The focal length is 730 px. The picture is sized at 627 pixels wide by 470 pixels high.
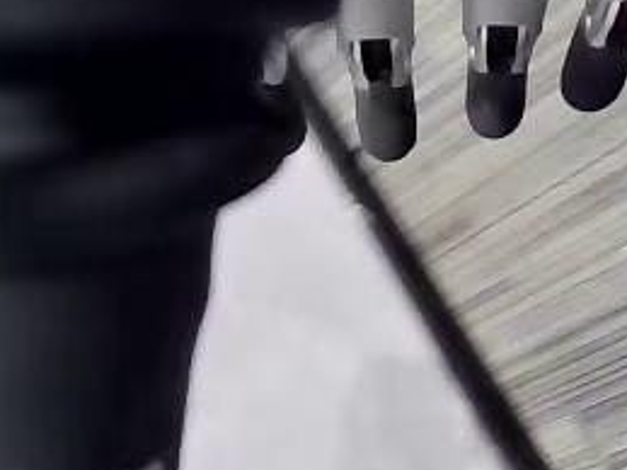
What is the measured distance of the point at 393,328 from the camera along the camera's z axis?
620 millimetres

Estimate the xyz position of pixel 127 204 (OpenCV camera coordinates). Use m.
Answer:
(-0.013, -0.002, 0.055)

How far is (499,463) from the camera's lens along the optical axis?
61.9cm

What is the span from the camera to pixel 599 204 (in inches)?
24.68

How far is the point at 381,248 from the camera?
0.655 m

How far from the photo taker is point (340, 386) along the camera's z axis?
0.567 m

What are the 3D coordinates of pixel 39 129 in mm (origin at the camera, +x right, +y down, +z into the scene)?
(-18, -7, 52)

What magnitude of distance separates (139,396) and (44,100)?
0.079 feet

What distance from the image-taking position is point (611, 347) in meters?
0.637

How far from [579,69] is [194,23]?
130mm

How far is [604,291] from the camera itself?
25.01 inches

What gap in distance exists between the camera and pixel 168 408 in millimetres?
65

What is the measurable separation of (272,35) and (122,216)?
1.9cm

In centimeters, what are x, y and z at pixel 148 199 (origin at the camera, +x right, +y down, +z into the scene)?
(-1.2, -0.2, 5.6)

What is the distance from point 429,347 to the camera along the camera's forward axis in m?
0.635
